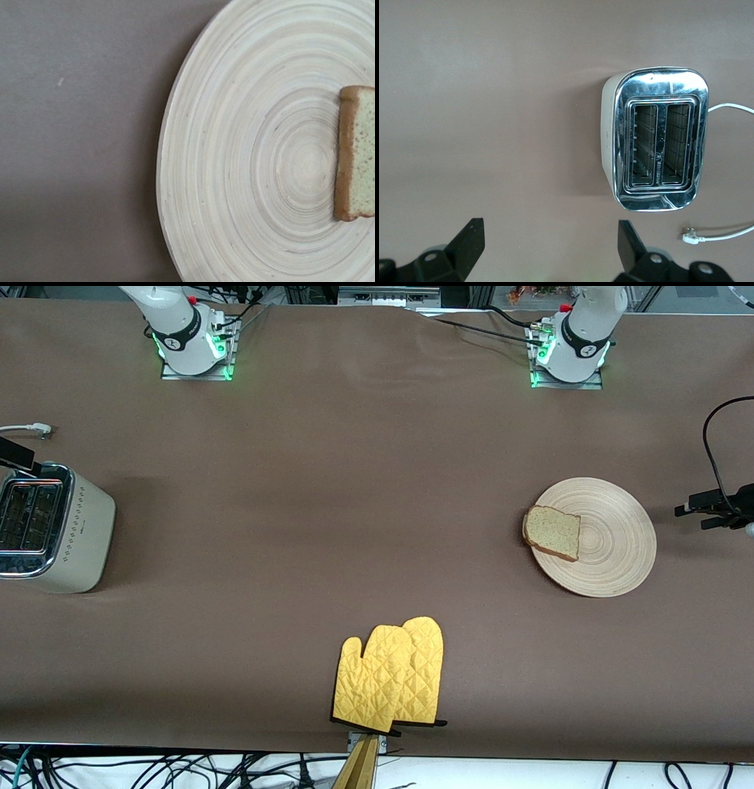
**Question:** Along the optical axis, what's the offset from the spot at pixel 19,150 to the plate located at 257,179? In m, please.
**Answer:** The plate located at 257,179 sits 0.063 m further back.

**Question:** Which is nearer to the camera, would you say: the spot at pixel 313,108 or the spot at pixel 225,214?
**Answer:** It looks like the spot at pixel 225,214 is nearer.

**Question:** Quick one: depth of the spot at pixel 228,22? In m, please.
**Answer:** Roughly 0.237 m.

